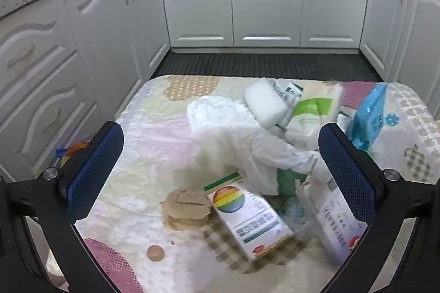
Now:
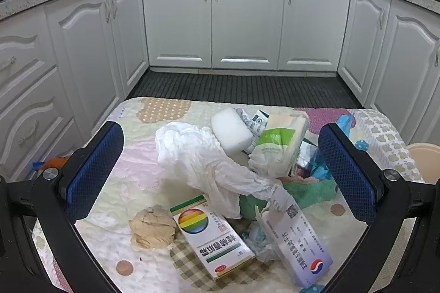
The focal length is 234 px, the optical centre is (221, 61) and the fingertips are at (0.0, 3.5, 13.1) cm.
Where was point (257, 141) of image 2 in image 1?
[291, 113]
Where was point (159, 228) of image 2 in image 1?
[193, 208]
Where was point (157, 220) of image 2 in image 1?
[191, 200]
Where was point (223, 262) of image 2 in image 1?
[261, 241]
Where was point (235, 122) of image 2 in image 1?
[269, 94]
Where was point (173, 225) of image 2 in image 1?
[208, 204]
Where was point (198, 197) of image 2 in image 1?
[232, 174]
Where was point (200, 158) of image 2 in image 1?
[236, 132]
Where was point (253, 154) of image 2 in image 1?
[290, 126]
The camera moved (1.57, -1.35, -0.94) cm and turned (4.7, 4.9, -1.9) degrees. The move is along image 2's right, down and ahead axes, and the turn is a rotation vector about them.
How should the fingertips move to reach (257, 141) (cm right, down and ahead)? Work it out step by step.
Match in image 1: (291, 113)
Lens distortion: too large to triangulate
Estimated depth ≈ 27.5 cm
Right of the camera ≈ 4.4 cm
Down from the camera ≈ 9.8 cm
From the fingertips = (right, down, depth) − fingertips = (4.4, 9.8, 27.5) − (0.0, 3.5, 13.1) = (4.4, 6.3, 14.4) cm
Is that point where the fingertips would close? no
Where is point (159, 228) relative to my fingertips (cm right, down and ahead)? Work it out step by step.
Match in image 1: (193, 208)
Lens distortion: too large to triangulate
Estimated depth ≈ 19.4 cm
Right of the camera ≈ -6.6 cm
Down from the camera ≈ 17.6 cm
From the fingertips = (right, down, depth) − fingertips = (-6.6, 17.6, 19.4) − (0.0, 3.5, 13.1) = (-6.6, 14.1, 6.3) cm
Is that point where the fingertips would close? no
